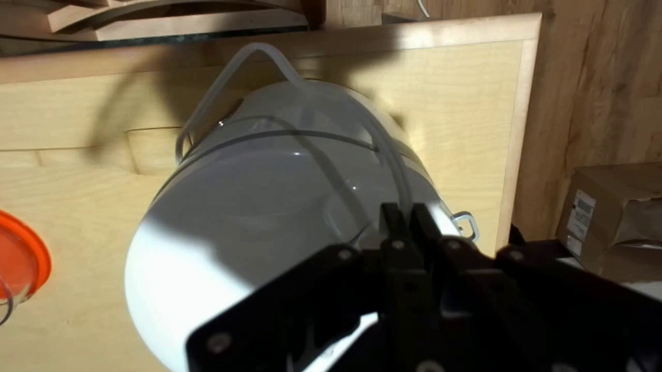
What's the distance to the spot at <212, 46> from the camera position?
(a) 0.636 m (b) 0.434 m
(b)
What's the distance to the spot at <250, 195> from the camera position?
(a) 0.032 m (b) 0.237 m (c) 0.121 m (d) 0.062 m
(b)
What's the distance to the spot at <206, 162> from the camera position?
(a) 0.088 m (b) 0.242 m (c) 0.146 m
(b)
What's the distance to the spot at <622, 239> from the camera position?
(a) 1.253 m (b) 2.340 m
(a)
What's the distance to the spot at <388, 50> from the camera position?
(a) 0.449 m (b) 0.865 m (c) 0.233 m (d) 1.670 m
(a)
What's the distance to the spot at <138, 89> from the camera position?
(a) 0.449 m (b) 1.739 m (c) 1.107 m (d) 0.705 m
(a)
